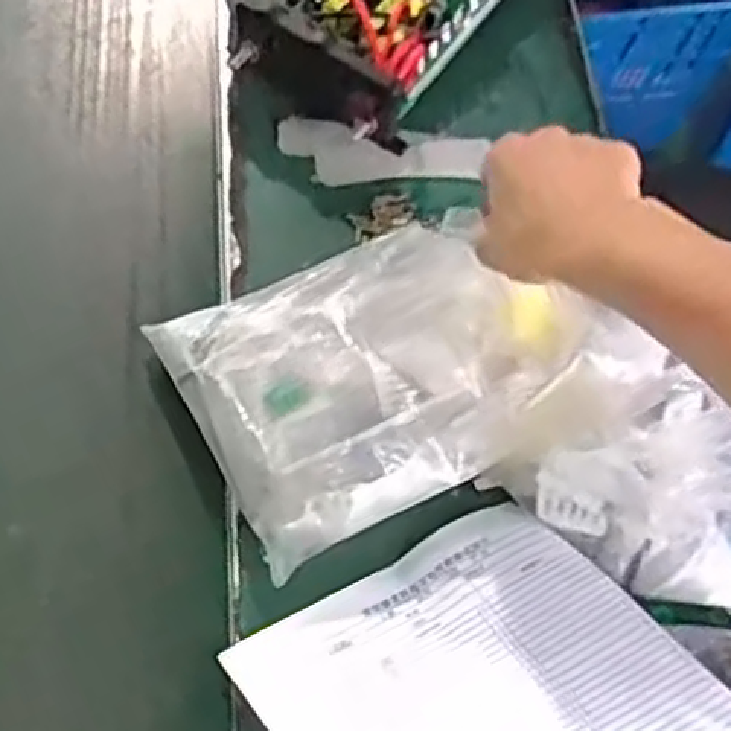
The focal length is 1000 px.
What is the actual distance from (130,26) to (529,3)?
0.993 feet

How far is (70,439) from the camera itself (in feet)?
1.935

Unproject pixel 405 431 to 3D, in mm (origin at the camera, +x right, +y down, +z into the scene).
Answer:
(20, 38, 566)

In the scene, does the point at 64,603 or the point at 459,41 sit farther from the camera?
the point at 459,41

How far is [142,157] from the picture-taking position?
70.8 cm

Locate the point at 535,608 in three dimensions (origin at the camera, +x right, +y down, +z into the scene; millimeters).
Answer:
(91, 134, 562)

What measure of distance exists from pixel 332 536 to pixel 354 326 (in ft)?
0.419

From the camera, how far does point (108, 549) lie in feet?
1.855

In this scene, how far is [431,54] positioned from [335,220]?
5.73 inches

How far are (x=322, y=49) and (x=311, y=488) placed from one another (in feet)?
1.018

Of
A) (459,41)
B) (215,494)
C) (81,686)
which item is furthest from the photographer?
(459,41)

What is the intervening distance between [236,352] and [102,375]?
0.094 metres

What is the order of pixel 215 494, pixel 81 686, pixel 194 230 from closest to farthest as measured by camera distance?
pixel 81 686 < pixel 215 494 < pixel 194 230

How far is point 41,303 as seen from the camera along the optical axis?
635mm

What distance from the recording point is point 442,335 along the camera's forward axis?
62.8cm

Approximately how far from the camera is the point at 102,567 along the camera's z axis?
560 millimetres

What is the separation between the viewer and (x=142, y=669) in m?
0.543

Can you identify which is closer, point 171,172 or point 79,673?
point 79,673

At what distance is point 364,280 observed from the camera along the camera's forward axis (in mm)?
627

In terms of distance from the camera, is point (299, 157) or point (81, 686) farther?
point (299, 157)

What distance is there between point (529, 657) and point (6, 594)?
0.950 feet

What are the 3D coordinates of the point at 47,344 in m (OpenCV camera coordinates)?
(-0.201, -0.013, 0.615)

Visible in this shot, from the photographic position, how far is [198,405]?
1.944ft
